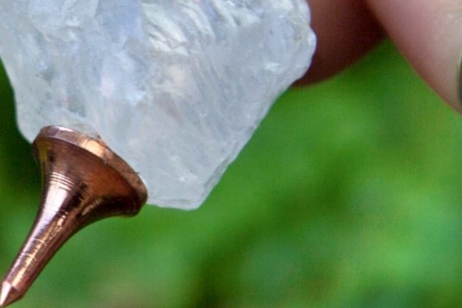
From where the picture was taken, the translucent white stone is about 9.7 cm away.
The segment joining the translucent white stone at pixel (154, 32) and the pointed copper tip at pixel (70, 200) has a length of 1.5 cm.
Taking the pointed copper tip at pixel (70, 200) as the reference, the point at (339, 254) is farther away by 6.1 cm.
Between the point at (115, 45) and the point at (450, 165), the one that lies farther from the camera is the point at (450, 165).
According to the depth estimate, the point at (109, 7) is 9.9 cm from the camera.
